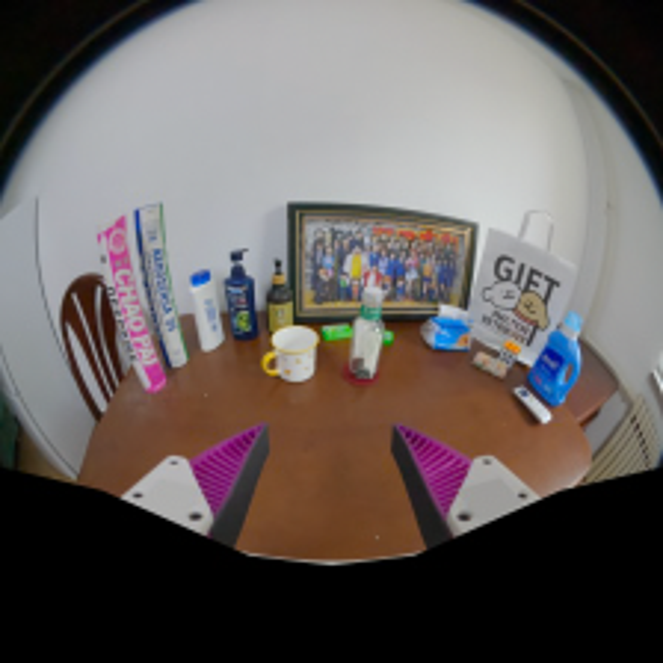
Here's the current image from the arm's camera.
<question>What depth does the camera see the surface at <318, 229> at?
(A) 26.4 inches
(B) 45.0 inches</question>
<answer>(A)</answer>
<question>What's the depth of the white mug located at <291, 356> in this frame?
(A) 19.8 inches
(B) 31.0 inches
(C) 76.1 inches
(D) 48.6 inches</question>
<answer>(A)</answer>
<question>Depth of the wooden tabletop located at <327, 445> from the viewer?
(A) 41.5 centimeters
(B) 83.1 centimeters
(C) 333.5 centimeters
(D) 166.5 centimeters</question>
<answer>(A)</answer>
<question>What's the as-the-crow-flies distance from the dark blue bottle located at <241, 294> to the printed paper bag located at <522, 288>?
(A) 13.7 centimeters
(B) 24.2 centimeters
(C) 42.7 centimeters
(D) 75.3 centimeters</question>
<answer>(D)</answer>
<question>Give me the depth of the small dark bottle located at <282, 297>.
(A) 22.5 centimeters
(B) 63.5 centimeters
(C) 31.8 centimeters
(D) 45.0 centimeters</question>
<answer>(B)</answer>
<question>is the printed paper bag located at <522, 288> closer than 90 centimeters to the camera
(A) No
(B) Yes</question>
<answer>(B)</answer>
